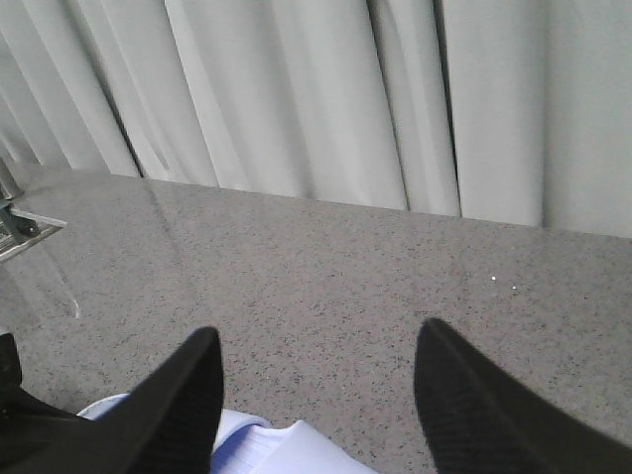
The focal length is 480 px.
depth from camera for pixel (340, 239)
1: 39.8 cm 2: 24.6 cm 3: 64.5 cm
3
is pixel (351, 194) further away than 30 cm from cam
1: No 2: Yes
2
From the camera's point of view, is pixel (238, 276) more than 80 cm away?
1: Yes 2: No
2
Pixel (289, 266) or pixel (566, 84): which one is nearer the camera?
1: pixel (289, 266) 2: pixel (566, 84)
2
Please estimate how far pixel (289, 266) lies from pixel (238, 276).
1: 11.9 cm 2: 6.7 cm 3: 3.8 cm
2
